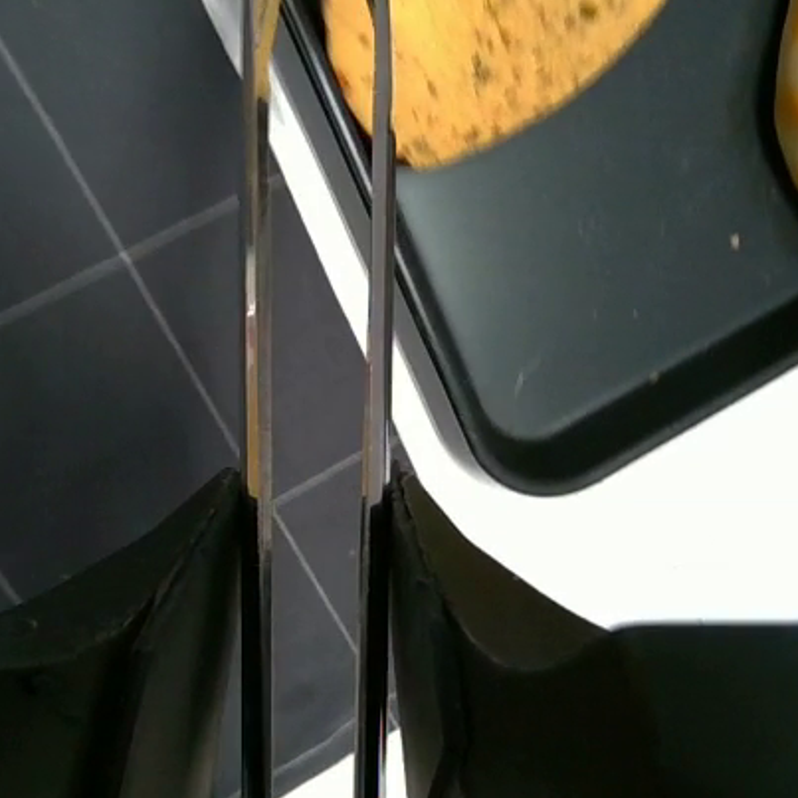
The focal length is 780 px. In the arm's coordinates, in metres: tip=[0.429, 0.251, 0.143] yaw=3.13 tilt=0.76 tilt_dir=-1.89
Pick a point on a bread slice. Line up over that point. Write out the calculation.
Bread slice: pixel (517, 6)
Spot straight below the gripper: (233, 392)
Gap right in the picture ≈ 0.086 m
Gap up in the picture ≈ 0.122 m
Picture right, in the arm's axes = (cos(yaw), sin(yaw)) = (cos(3.13), sin(3.13)) = (-1.000, 0.012)
Picture up, in the arm's axes = (-sin(yaw), cos(yaw)) = (-0.012, -1.000)
Move = gap right × picture right + gap up × picture up = 0.086 × (-1.000, 0.012) + 0.122 × (-0.012, -1.000) = (-0.087, -0.121) m
New position = tip + move = (0.429, 0.251) + (-0.087, -0.121) = (0.342, 0.130) m
Distance to move = √((-0.087)² + (-0.121)²) = 0.149 m
Lined up to begin with (within 0.02 m)? 0.149 ≥ 0.02, so no
